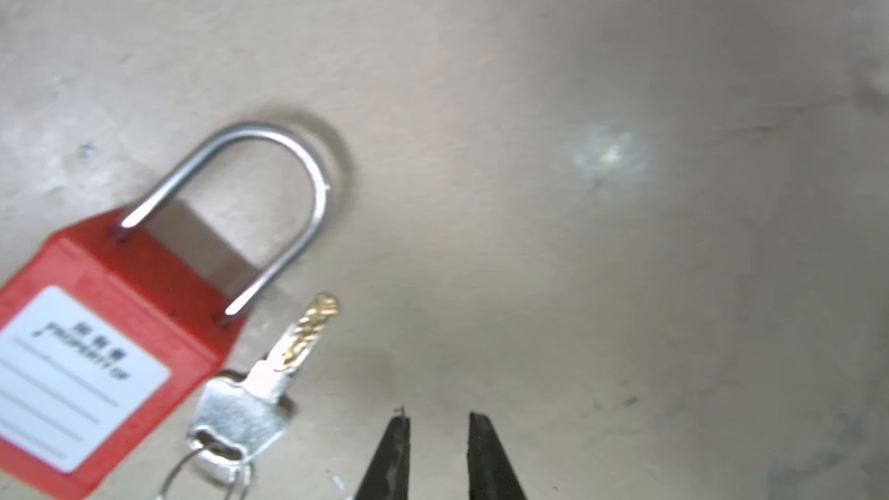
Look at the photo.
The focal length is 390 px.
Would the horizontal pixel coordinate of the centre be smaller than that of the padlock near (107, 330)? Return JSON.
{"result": "no"}
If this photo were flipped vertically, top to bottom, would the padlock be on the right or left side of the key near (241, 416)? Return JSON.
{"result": "left"}
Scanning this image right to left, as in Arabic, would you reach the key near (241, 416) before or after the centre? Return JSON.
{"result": "after"}
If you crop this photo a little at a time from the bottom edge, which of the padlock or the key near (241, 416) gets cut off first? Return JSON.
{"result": "the key"}
